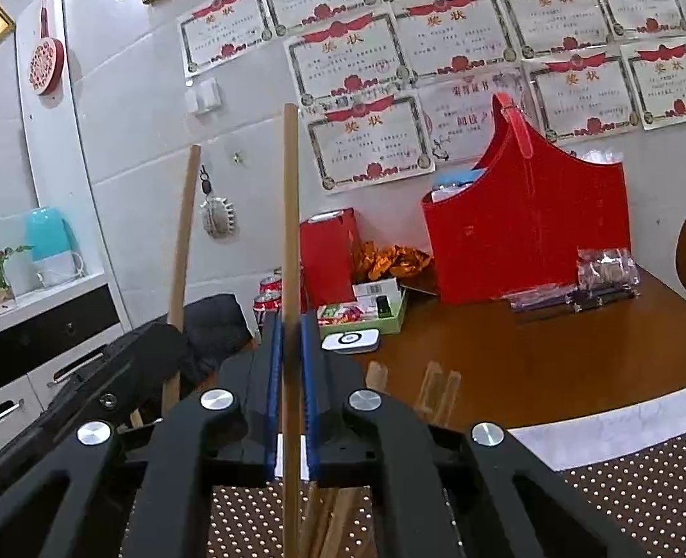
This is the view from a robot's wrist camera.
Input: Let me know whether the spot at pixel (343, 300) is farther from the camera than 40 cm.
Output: yes
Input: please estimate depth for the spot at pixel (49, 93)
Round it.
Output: about 101 cm
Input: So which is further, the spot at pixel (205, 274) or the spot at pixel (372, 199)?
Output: the spot at pixel (205, 274)
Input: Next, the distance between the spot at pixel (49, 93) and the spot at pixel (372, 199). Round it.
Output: about 121 cm
